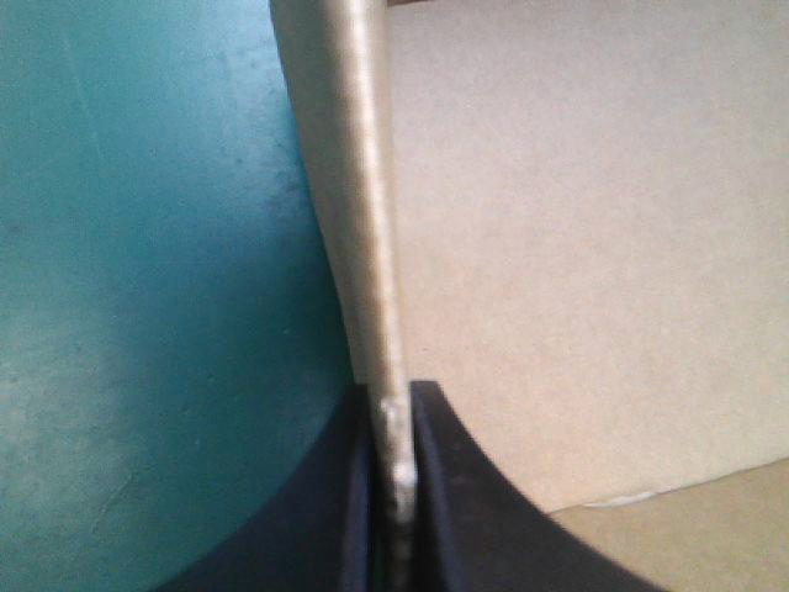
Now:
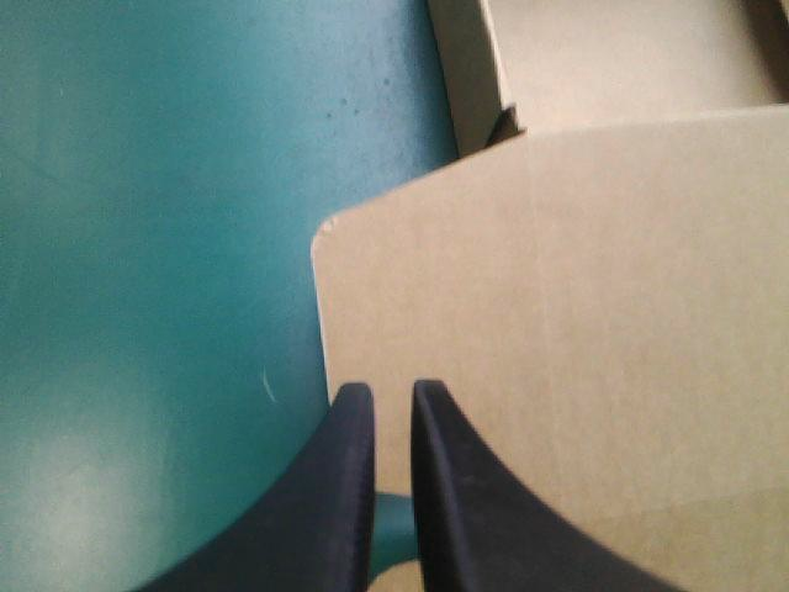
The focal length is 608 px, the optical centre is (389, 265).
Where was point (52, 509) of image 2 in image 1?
out of view
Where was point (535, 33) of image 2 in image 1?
[509, 234]
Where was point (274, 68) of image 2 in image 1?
[61, 351]
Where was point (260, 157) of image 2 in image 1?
[61, 520]
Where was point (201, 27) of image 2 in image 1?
out of view
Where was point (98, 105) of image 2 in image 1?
out of view
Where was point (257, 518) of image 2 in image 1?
on the gripper
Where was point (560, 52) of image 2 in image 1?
[548, 264]
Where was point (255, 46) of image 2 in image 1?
[19, 313]
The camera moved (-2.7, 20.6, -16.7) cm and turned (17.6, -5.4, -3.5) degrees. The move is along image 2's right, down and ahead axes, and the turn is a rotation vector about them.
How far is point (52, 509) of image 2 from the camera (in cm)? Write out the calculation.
Match in image 1: out of view, so can't triangulate
Estimated depth ≈ 29.7 cm
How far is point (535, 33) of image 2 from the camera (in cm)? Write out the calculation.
Match in image 1: (509, 234)
Lens distortion: small
Without the rotation = (509, 234) rotated by (-17.6, 5.4, 3.5) degrees = (571, 436)
Parallax in y = 436 − 33 = 403 px
Pixels from centre = 436 − 265 = 171 px
Depth = (focal length × move down − pixels from centre × move ahead) ÷ parallax = (608 × 20.6 − 171 × (-16.7)) ÷ 403 = (12524.8 − (-2855.7)) ÷ 403 = 15380.5 ÷ 403 = 38.2 cm
